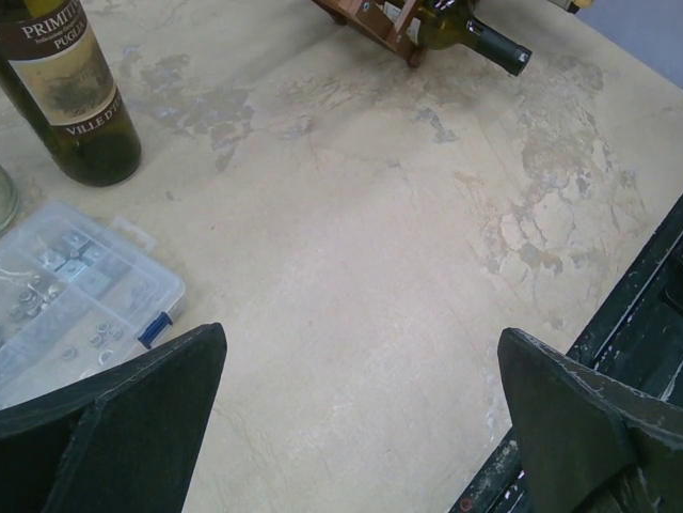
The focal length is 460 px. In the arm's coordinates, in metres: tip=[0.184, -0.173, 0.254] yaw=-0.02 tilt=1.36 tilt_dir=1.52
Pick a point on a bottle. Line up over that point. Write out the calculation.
Bottle: pixel (30, 36)
Where the gripper would land: (327, 443)
Gap right in the picture ≈ -0.212 m
Gap up in the picture ≈ 0.214 m
Picture right, in the arm's axes = (cos(yaw), sin(yaw)) = (cos(-0.02), sin(-0.02)) = (1.000, -0.020)
Picture up, in the arm's axes = (-sin(yaw), cos(yaw)) = (0.020, 1.000)
Move = gap right × picture right + gap up × picture up = -0.212 × (1.000, -0.020) + 0.214 × (0.020, 1.000) = (-0.208, 0.218) m
Goal = tip + move = (0.184, -0.173) + (-0.208, 0.218) = (-0.024, 0.045) m
Length of the move = √((-0.208)² + 0.218²) = 0.301 m
Lined up before the move (within 0.02 m)? 0.301 ≥ 0.02, so no
